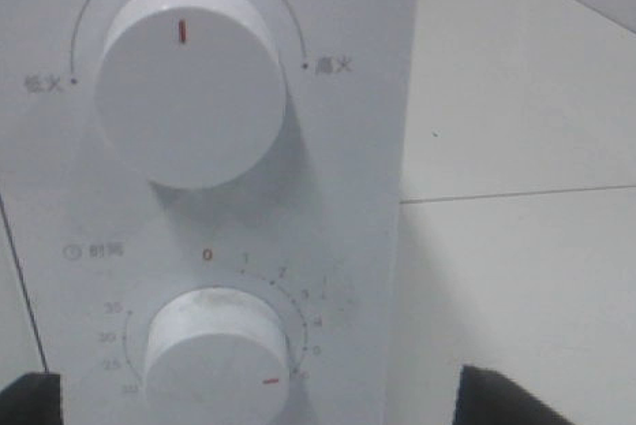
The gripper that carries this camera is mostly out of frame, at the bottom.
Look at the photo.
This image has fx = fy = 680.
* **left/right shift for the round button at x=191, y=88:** Left: 12 millimeters.
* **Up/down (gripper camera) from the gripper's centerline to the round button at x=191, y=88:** Up.
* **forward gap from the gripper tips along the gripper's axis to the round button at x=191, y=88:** 29 millimeters.
